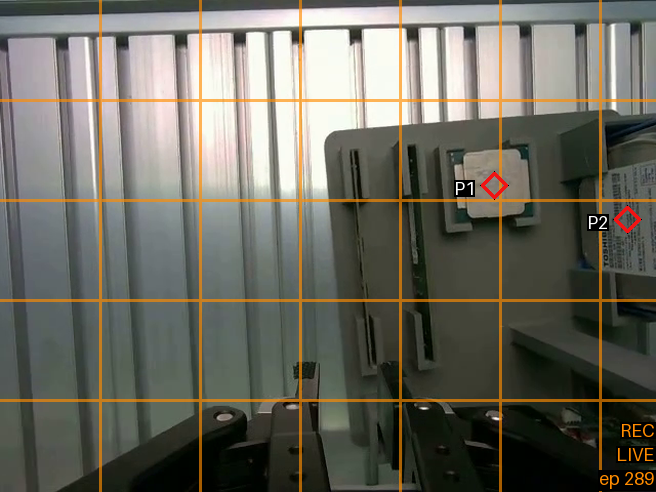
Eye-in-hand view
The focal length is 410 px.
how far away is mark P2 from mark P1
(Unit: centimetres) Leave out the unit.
7.5
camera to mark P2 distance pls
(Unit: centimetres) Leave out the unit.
22.8
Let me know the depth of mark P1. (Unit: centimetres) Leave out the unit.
26.1
